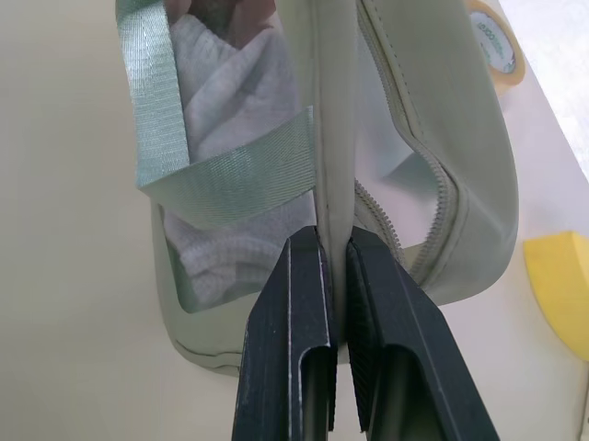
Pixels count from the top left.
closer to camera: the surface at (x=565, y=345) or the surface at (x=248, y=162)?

surface at (x=248, y=162)

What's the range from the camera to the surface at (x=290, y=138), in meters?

0.093

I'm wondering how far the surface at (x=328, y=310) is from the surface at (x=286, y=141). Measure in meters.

0.048

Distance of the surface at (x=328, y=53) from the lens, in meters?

0.084

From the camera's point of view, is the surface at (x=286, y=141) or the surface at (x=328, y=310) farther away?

surface at (x=286, y=141)

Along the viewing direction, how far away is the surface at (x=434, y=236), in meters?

0.099

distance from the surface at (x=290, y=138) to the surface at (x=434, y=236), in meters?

0.047

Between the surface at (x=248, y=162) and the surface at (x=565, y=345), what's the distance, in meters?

0.425

